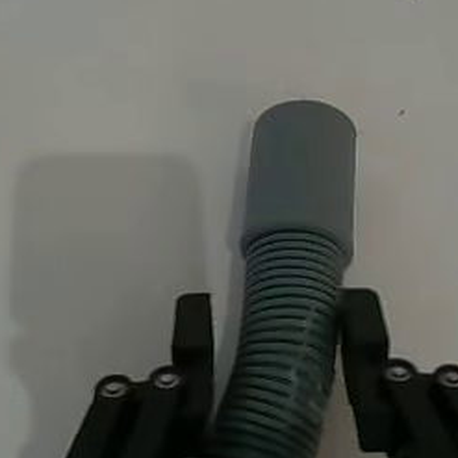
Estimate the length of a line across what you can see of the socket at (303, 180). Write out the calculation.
Physical span ≈ 2.8 cm
Edges: (246, 176), (355, 185)
Span in the image = √((355 − 246)² + (185 − 176)²) = 109 px
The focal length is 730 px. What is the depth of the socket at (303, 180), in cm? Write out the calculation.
Distance = focal length × physical span ÷ span in the image = 730 × 2.8 ÷ 109 = 18.8 cm
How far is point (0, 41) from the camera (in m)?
0.24
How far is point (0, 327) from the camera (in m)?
0.19
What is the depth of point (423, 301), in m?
0.20
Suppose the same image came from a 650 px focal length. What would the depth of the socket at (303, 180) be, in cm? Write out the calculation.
Distance = focal length × physical span ÷ span in the image = 650 × 2.8 ÷ 109 = 16.7 cm
